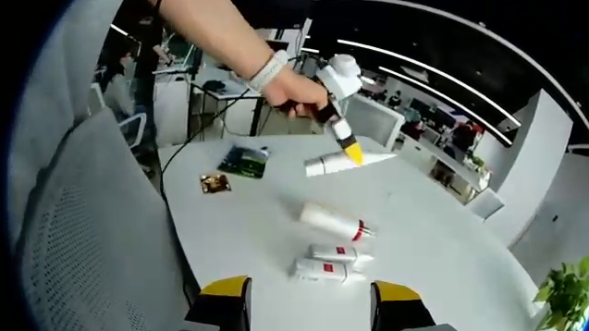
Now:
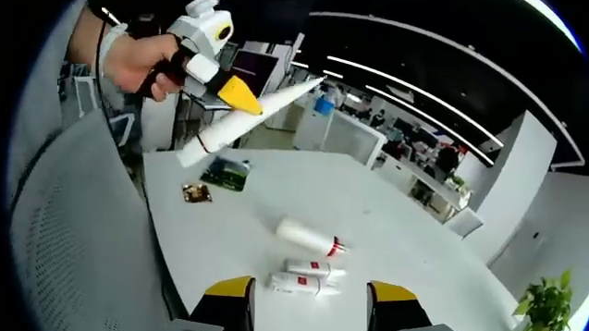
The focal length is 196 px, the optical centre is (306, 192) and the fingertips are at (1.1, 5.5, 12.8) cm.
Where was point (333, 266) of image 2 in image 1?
[359, 251]
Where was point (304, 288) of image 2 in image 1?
[330, 275]
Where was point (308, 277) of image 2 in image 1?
[334, 264]
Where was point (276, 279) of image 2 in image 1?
[300, 267]
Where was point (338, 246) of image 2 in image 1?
[364, 230]
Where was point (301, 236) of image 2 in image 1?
[325, 221]
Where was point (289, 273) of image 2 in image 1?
[315, 259]
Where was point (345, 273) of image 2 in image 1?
[371, 258]
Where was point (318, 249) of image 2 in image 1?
[343, 233]
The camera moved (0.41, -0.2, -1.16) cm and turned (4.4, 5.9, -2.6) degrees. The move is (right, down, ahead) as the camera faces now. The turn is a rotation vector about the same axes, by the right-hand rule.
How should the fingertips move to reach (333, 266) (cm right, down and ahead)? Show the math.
In image 1: (359, 251)
Lens distortion: small
With the camera's turn undone = (359, 251) rotated by (-4.4, -5.9, 2.6) degrees = (336, 268)
Parallax in x = 336 - 333 = 3 px, too small to triangulate
Estimated depth ~ 34.1 cm
Right of the camera ~ 5.0 cm
Down from the camera ~ 13.8 cm
From the fingertips = (right, down, depth) - fingertips = (5.0, 13.8, 34.1) - (1.1, 5.5, 12.8) = (3.9, 8.3, 21.3) cm
Between the fingers? no
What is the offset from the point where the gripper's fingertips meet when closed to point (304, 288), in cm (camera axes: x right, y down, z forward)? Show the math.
In image 1: (330, 275)
Lens distortion: small
With the camera's turn undone = (330, 275) rotated by (-4.4, -5.9, 2.6) degrees = (306, 293)
Parallax in y = 293 - 288 = 5 px, too small to triangulate
Estimated depth ~ 27.7 cm
Right of the camera ~ -0.3 cm
Down from the camera ~ 15.0 cm
From the fingertips = (right, down, depth) - fingertips = (-0.3, 15.0, 27.7) - (1.1, 5.5, 12.8) = (-1.4, 9.5, 14.9) cm
Between the fingers? no
